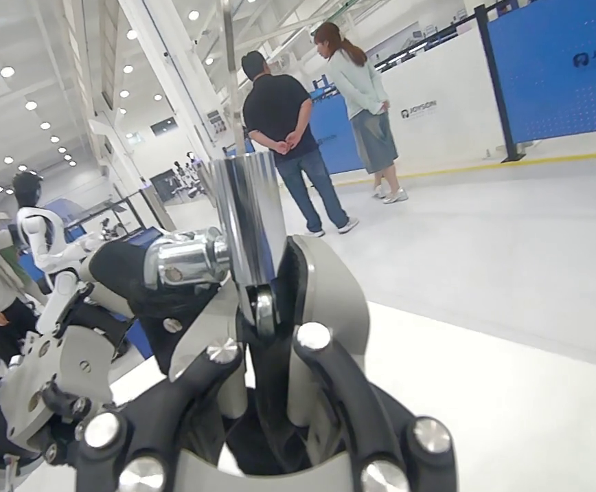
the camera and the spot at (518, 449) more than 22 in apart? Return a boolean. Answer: False
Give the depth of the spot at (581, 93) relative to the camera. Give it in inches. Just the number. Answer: 91
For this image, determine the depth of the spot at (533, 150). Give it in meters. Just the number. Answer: 2.87
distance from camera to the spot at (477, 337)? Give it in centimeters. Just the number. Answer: 49
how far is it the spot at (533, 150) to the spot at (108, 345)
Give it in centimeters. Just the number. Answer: 348
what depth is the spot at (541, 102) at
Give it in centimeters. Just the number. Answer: 252
